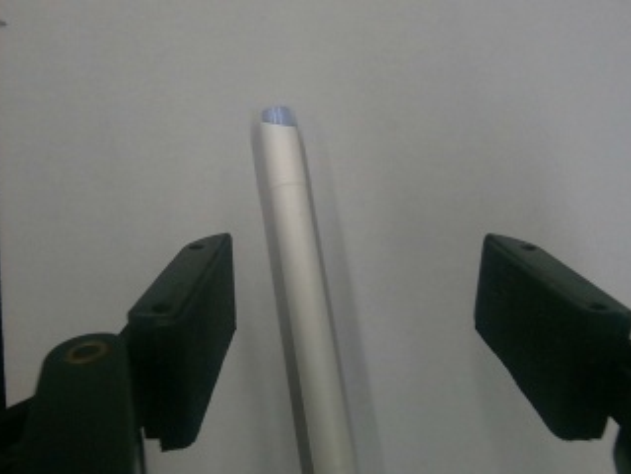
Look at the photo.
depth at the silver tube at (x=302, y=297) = 5.8 inches.
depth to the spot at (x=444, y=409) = 5.8 inches.
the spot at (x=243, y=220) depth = 5.9 inches.
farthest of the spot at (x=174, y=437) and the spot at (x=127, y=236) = The spot at (x=127, y=236).
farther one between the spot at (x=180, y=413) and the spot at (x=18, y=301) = The spot at (x=18, y=301).
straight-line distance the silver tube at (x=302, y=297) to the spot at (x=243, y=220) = 1.3 inches.
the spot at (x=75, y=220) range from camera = 5.7 inches.
